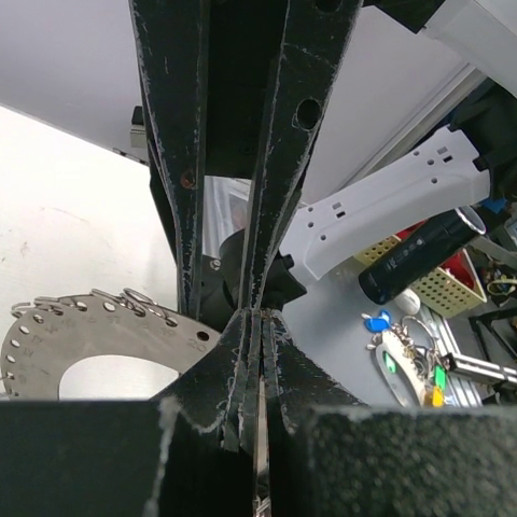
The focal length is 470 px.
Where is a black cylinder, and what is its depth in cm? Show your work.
Position in the image: (452, 228)
Opposite edges: (365, 292), (475, 212)
Apparent size = sqrt((475 - 365)^2 + (292 - 212)^2) = 136 px
True size: about 21.1 cm
Depth = focal length * true size / apparent size = 470 * 21.1 / 136 = 72.9 cm
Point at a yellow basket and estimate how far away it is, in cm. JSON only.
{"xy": [439, 290], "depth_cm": 86.1}
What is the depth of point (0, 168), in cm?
49.5
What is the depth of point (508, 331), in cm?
323.8
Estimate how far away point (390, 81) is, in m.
0.683
